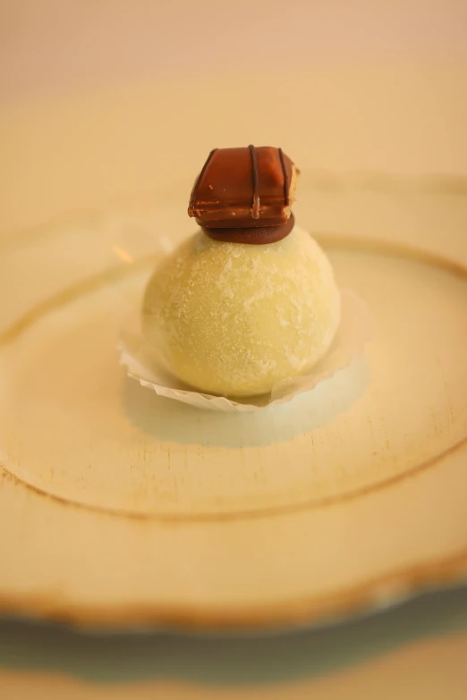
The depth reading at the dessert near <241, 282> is 18 cm.
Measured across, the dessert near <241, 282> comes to 3 cm.
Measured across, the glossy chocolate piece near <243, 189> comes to 2 cm.
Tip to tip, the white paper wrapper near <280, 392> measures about 5 cm.
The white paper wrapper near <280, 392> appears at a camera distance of 19 cm.
